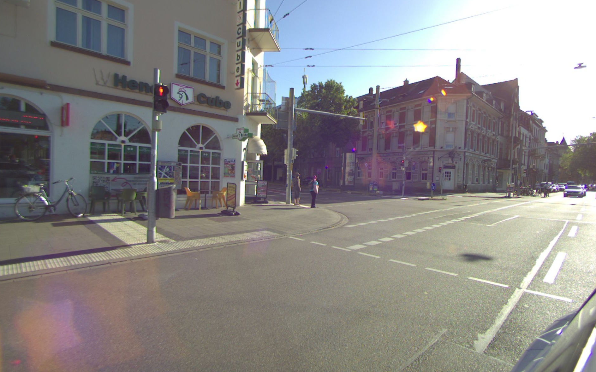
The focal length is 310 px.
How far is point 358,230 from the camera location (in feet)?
28.9

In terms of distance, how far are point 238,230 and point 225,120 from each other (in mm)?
7081

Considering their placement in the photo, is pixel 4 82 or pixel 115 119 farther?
pixel 115 119

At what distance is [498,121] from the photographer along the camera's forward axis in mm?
46859

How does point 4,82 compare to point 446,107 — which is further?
point 446,107

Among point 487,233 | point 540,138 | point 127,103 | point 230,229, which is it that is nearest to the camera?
point 230,229

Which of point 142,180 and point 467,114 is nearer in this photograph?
point 142,180

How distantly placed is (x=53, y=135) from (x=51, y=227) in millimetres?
3550

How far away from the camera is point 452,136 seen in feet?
121

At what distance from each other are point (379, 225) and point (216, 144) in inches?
329

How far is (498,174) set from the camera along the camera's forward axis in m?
47.3

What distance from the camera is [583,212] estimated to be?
15.7 m

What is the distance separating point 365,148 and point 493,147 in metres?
17.9

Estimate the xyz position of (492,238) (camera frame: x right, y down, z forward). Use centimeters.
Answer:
(500, 130, 814)

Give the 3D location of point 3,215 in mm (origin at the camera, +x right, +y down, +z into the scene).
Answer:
(-8413, 805, 8868)

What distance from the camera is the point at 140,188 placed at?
11.5 m

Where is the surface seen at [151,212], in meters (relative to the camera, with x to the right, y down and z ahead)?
(-3.10, 0.55, 6.63)

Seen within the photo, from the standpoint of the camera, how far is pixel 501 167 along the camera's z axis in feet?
158

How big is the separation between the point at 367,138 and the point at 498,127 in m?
19.4

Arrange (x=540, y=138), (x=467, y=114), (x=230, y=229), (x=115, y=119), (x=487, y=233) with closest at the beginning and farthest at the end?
(x=230, y=229) < (x=487, y=233) < (x=115, y=119) < (x=467, y=114) < (x=540, y=138)

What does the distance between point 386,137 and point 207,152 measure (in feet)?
116

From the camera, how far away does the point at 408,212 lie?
13994mm

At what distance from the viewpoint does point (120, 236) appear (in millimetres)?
6936
